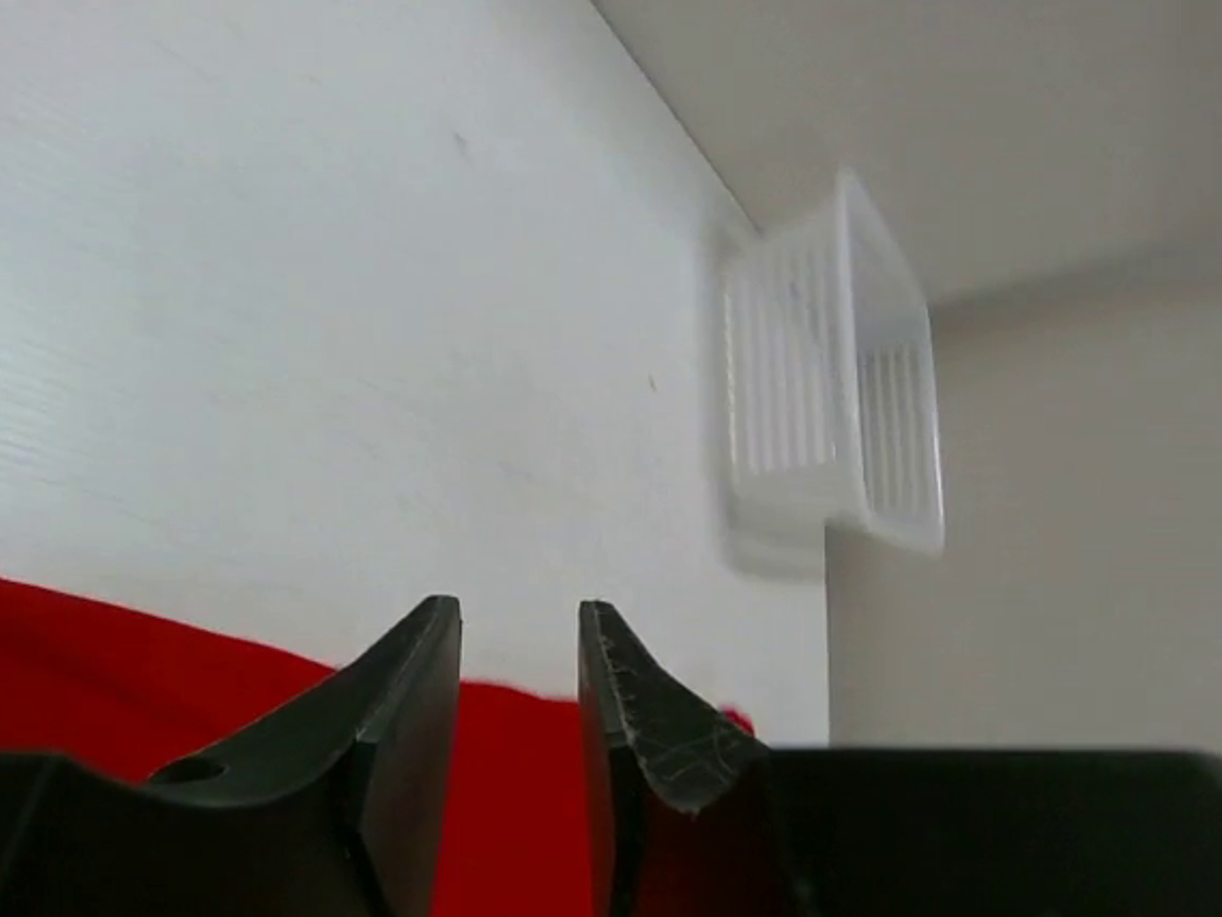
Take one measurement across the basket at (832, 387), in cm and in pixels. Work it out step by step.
Physical size ≈ 22.8 cm
Opposite edges: (821, 204), (837, 521)
Apparent size = sqrt((837 - 821)^2 + (521 - 204)^2) = 317 px
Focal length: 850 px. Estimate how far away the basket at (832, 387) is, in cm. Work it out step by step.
Depth = focal length * physical size / apparent size = 850 * 22.8 / 317 = 61.1 cm
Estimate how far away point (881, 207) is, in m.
0.720
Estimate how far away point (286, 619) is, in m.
0.292
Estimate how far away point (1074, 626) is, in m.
0.749
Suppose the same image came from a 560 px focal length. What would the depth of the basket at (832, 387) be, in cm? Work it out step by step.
Depth = focal length * physical size / apparent size = 560 * 22.8 / 317 = 40.3 cm
